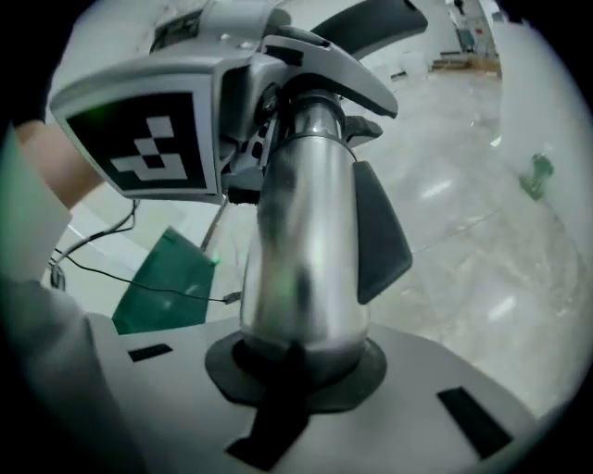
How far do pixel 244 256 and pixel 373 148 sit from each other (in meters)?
1.215

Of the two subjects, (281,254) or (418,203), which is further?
(418,203)

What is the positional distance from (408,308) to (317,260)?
1.345 ft

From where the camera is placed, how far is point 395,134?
712 mm

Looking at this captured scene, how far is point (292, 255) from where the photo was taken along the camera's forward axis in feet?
0.338

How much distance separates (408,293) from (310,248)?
0.418m

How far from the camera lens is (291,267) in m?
0.102

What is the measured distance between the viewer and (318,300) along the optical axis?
0.097 meters

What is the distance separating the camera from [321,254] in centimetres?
10.1

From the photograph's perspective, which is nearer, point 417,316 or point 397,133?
point 417,316

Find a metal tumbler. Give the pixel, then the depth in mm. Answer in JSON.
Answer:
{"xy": [306, 232], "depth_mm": 104}

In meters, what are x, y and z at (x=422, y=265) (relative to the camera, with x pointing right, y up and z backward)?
(0.376, -0.078, -0.347)

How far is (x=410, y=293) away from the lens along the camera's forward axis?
1.094ft

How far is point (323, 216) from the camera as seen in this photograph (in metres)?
0.105

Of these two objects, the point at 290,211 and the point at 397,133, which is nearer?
the point at 290,211

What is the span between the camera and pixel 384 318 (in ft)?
1.126

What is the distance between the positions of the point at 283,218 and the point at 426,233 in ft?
1.669

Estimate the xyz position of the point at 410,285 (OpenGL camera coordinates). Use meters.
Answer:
(0.331, -0.136, -0.342)
